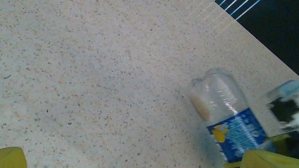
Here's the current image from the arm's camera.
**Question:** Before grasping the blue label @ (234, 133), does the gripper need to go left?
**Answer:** Nope.

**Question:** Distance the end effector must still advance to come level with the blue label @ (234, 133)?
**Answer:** About 131mm.

